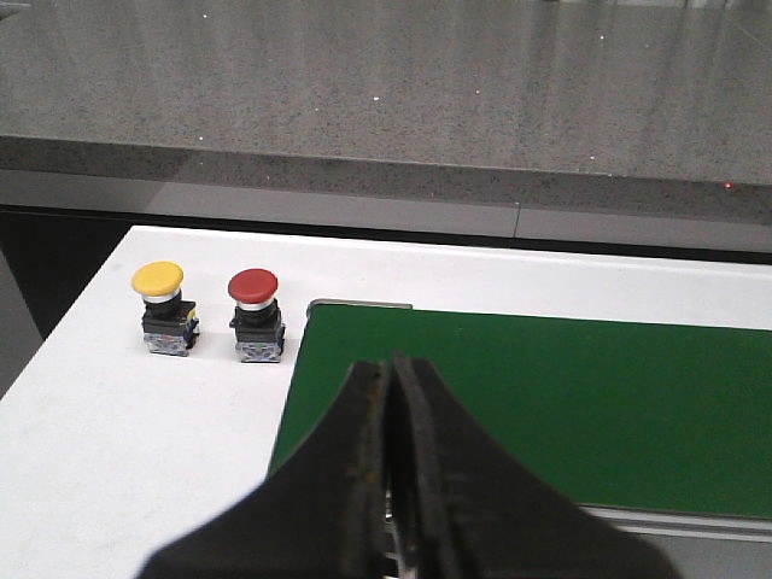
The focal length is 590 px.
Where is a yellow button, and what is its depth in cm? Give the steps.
Location: (159, 278)
Edges: (133, 278), (182, 278)
Size in pixels = 182 - 133 = 49 px
Real size ~ 3.7 cm
Distance from the camera = focal length * real size / size in pixels = 590 * 3.7 / 49 = 44.6 cm
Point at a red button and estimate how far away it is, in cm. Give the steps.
Location: (253, 286)
Edges: (228, 286), (278, 286)
Size in pixels = 278 - 228 = 50 px
Real size ~ 3.8 cm
Distance from the camera = focal length * real size / size in pixels = 590 * 3.8 / 50 = 44.8 cm
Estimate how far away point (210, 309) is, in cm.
55.0
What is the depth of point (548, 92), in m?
0.73
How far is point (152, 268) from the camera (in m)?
0.47
